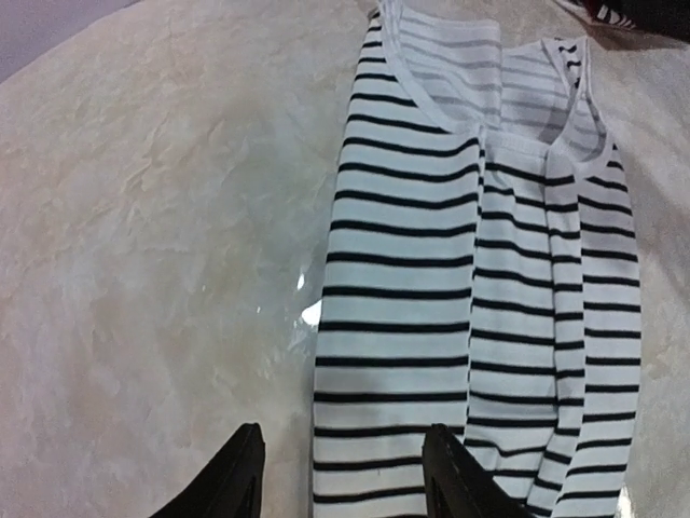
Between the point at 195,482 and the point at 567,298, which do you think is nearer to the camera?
the point at 195,482

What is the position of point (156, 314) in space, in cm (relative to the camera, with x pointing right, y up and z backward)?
(-10.9, -3.6, -19.5)

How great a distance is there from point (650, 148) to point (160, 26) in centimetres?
46.4

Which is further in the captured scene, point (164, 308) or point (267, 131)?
point (267, 131)

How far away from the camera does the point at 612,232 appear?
21.4 centimetres

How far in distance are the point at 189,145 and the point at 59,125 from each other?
5.31 inches

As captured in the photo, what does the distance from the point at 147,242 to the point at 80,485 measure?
0.17 m

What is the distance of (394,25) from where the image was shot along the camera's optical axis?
26.2cm

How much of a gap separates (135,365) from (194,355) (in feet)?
0.13

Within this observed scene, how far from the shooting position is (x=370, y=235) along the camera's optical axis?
0.20 metres

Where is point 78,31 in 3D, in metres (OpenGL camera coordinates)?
(-0.271, 0.227, -0.261)

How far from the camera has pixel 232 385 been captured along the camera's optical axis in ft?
0.61

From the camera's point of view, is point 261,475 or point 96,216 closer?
point 261,475

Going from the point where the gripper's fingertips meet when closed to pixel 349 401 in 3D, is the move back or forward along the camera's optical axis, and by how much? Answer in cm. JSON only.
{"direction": "forward", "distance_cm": 8.5}

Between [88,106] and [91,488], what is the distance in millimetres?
282

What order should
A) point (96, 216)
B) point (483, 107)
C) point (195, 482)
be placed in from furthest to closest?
point (483, 107) → point (96, 216) → point (195, 482)

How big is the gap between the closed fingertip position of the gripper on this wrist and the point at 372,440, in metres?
0.09

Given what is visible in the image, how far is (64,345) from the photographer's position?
0.608 ft

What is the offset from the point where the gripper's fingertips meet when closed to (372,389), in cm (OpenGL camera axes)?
(1.5, -1.7, -8.7)

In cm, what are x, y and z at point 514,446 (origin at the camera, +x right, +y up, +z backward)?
(10.1, -11.3, -17.9)

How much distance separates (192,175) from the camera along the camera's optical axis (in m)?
0.22

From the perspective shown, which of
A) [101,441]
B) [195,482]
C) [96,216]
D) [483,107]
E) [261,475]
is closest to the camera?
[195,482]

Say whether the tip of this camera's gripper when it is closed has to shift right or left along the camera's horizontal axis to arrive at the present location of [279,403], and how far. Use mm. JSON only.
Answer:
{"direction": "left", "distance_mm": 34}

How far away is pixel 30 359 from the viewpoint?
7.10 inches

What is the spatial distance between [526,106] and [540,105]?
0.01 m

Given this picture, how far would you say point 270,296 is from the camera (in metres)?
0.20

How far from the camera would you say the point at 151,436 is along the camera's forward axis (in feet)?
0.58
